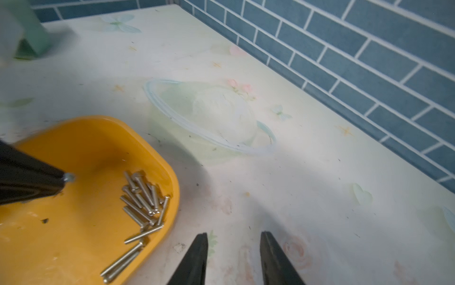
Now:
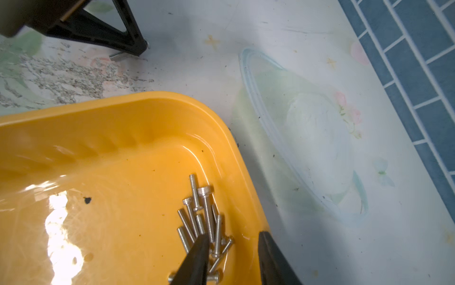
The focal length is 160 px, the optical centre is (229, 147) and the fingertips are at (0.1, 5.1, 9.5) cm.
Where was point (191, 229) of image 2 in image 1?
[134, 204]
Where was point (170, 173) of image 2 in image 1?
[107, 177]
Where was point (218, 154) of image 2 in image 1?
[137, 149]
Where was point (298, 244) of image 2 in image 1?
[227, 181]
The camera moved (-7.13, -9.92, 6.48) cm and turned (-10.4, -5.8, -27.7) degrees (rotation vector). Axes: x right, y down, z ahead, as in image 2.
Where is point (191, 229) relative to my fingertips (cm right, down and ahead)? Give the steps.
Match in image 1: (134, 204)
Lens distortion: small
Without the rotation = (134, 204) rotated by (10.4, 5.8, 27.7) degrees = (148, 129)
Parallax in y = 129 - 229 = -100 px
Pixels from centre = 129 - 147 = -18 px
Depth = (focal length * move down - pixels from centre * move ahead) / parallax = (160 * (-9.92) - (-18) * 6.48) / (-100) = (-1587.2 - (-116.64)) / (-100) = -1470.56 / (-100) = 14.7 cm
Right of the camera ~ -3.5 cm
Down from the camera ~ 7.1 cm
Offset = (right, down, depth) - fingertips = (-3.5, 7.1, 14.7) - (0.1, 5.1, 9.5) = (-3.6, 2.0, 5.2) cm
Is that point where the fingertips would close? no
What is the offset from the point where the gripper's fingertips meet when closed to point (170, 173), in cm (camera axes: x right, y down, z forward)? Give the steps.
Match in image 1: (107, 177)
Lens distortion: small
Without the rotation = (107, 177) rotated by (10.4, 5.8, 27.7) degrees = (136, 95)
Parallax in y = 95 - 173 = -78 px
Pixels from centre = 95 - 147 = -52 px
Depth = (focal length * move down - pixels from centre * move ahead) / parallax = (160 * (-9.92) - (-52) * 6.48) / (-78) = (-1587.2 - (-336.96)) / (-78) = -1250.24 / (-78) = 16.0 cm
Right of the camera = (x - centre x) * depth / focal length = (170 - 229) * 16.0 / 160 = -5.9 cm
Down from the camera = (y - centre y) * depth / focal length = (173 - 147) * 16.0 / 160 = 2.6 cm
Offset = (right, down, depth) - fingertips = (-5.9, 2.6, 16.0) - (0.1, 5.1, 9.5) = (-6.0, -2.5, 6.5) cm
Is that point where the fingertips would close? no
